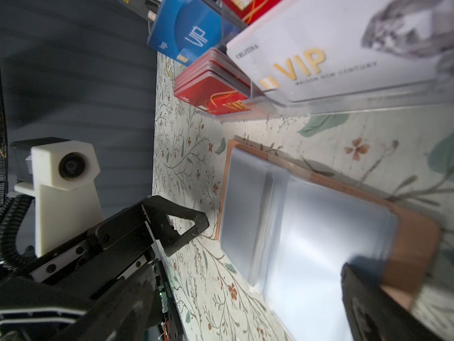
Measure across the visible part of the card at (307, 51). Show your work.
Physical span ≈ 8.7 cm
Opposite edges: (227, 51), (446, 51)
Span in pixels = 446 - 227 = 219 px
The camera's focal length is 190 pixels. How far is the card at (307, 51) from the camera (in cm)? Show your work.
Distance from the camera = focal length * physical span / span in pixels = 190 * 8.7 / 219 = 7.5 cm
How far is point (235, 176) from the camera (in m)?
0.170
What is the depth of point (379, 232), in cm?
8.4
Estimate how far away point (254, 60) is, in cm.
9.9
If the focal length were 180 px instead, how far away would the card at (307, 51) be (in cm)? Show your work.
Distance from the camera = focal length * physical span / span in pixels = 180 * 8.7 / 219 = 7.2 cm
